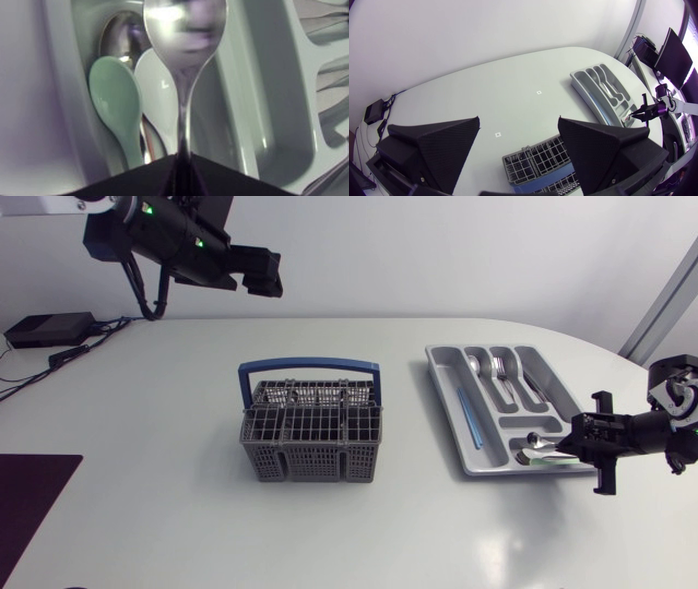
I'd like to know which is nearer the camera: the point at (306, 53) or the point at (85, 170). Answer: The point at (85, 170) is nearer.
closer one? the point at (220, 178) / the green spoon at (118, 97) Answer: Going with the point at (220, 178).
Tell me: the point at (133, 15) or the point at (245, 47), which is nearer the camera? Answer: Should be the point at (133, 15).
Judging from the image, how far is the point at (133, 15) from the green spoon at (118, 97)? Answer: They're about 4.0 centimeters apart.
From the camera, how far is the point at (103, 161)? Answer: Approximately 10.2 centimeters.
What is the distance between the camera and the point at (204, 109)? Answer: I'd say 13.3 centimeters.
